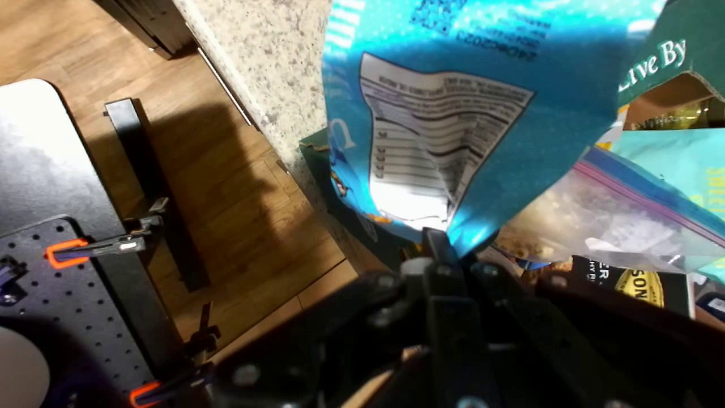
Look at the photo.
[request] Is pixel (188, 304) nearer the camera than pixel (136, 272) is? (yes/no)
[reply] no
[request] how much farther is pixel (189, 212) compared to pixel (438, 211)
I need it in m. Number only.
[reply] 1.18
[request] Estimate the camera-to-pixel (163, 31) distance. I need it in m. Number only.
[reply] 0.96
